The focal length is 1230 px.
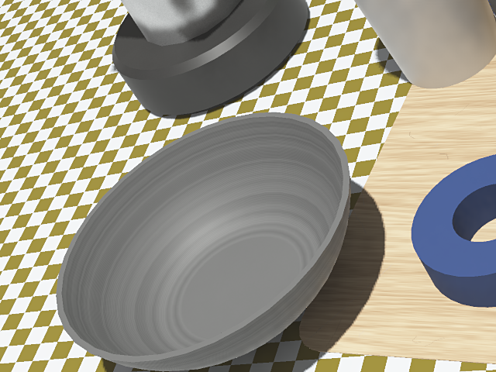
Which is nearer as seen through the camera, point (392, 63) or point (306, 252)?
point (306, 252)

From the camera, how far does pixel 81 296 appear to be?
0.56 meters

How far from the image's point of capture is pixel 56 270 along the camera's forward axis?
0.65m

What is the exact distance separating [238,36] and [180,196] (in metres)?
0.11

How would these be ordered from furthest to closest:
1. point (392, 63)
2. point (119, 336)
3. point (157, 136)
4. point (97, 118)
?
point (97, 118) > point (157, 136) > point (392, 63) > point (119, 336)

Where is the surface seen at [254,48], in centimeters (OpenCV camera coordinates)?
(0.4, -7.5, 66.7)

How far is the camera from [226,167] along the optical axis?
59.4 centimetres

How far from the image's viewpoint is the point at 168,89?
678 millimetres

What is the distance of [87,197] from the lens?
68.3cm

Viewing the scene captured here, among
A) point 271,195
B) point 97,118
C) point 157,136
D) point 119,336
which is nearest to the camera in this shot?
point 119,336

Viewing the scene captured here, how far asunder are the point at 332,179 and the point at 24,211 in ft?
0.75

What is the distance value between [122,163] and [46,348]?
5.14 inches

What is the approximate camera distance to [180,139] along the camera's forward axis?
0.59 metres

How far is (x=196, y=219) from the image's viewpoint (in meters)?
0.60

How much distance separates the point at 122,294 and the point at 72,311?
3.4 cm

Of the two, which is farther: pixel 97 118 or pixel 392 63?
pixel 97 118

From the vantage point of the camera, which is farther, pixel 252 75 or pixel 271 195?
pixel 252 75

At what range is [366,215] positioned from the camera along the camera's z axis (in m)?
0.56

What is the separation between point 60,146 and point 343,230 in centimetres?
27.9

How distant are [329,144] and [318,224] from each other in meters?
0.04

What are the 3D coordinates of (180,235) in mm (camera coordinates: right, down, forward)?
(-32, 24, 595)

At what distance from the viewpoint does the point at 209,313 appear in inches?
21.95

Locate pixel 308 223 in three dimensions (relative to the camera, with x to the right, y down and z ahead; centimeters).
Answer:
(2.8, 1.7, 56.4)
